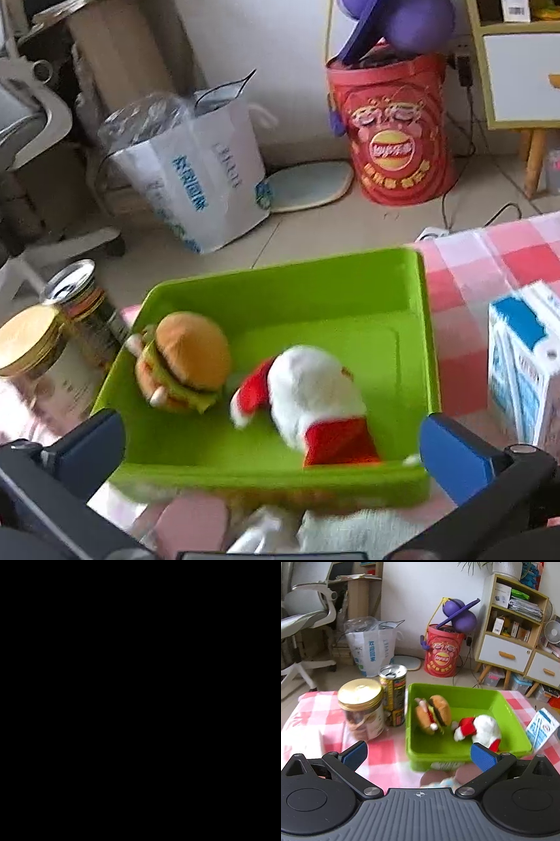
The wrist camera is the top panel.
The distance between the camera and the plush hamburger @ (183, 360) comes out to 14.1 inches.
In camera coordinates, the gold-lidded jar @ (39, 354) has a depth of 14.8 inches.
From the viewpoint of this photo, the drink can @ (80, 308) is 15.1 inches away.
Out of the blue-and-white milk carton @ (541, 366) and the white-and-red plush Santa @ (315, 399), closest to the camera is the blue-and-white milk carton.
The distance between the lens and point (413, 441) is 12.6 inches.
